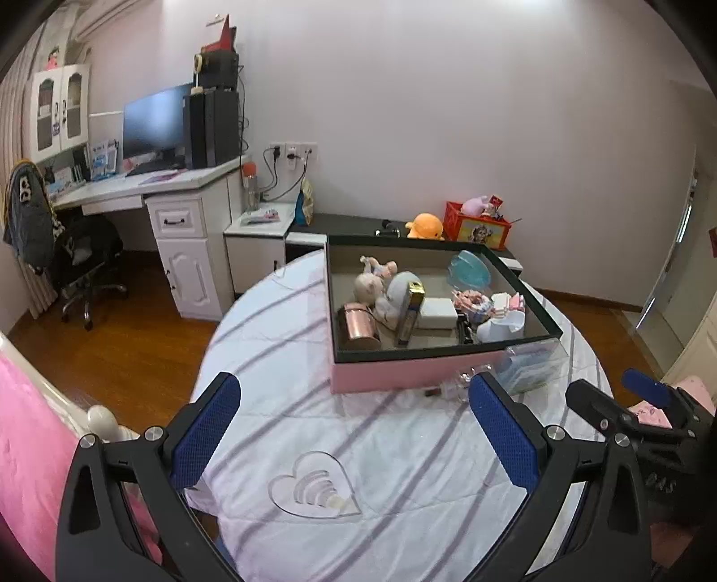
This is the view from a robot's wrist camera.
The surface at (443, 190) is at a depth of 1.4 metres.
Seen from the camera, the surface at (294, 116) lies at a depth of 1.2 metres.
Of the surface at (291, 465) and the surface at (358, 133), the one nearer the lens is the surface at (291, 465).
